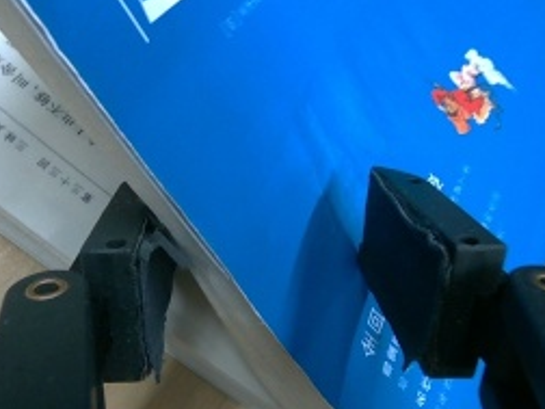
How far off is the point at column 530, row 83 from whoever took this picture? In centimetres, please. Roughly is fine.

roughly 17 cm

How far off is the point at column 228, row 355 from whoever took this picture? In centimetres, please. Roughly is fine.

roughly 12 cm

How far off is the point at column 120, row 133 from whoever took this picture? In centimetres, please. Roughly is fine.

roughly 8 cm

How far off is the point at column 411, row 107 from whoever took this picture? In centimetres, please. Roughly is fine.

roughly 13 cm

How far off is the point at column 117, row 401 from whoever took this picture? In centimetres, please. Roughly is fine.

roughly 11 cm

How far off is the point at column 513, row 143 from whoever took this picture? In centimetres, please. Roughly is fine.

roughly 15 cm

